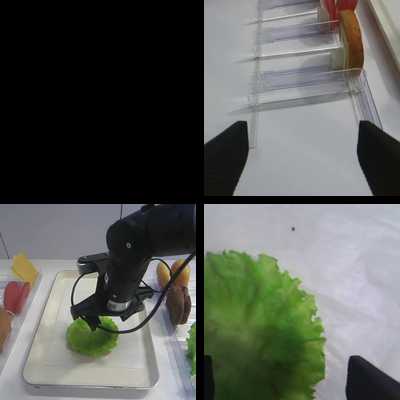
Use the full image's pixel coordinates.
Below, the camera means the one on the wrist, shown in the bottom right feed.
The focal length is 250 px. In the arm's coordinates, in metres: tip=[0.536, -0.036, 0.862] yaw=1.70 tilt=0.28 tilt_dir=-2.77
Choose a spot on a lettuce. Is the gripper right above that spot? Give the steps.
Lettuce: pixel (227, 343)
Where the gripper would land: (283, 355)
Error right in the picture ≈ -0.033 m
Error up in the picture ≈ 0.007 m
Picture right, in the arm's axes = (cos(yaw), sin(yaw)) = (cos(1.70), sin(1.70)) = (-0.129, 0.992)
Picture up, in the arm's axes = (-sin(yaw), cos(yaw)) = (-0.992, -0.129)
Move = error right × picture right + error up × picture up = -0.033 × (-0.129, 0.992) + 0.007 × (-0.992, -0.129) = (-0.003, -0.034) m
Goal = tip + move = (0.536, -0.036) + (-0.003, -0.034) = (0.533, -0.070) m
Length of the move = √((-0.003)² + (-0.034)²) = 0.034 m
Lined up (within 0.02 m)? 0.034 ≥ 0.02, so no
